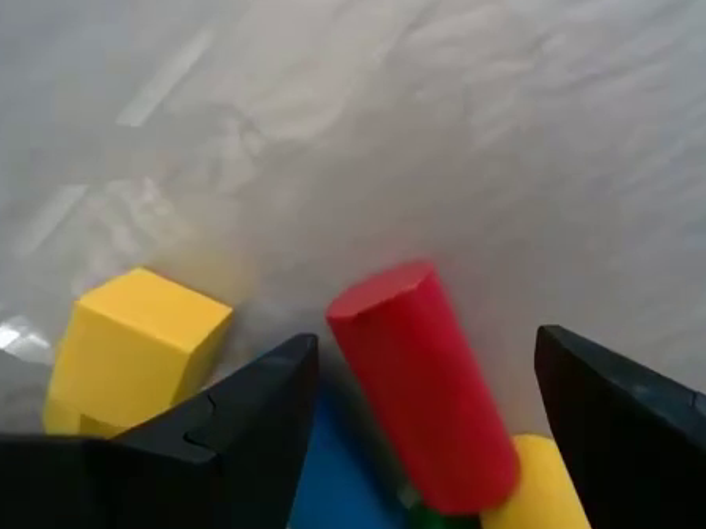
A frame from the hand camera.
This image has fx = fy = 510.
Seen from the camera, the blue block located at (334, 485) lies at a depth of 14 centimetres.
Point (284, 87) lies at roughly 13 centimetres from the camera.
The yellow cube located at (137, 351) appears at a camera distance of 12 centimetres.
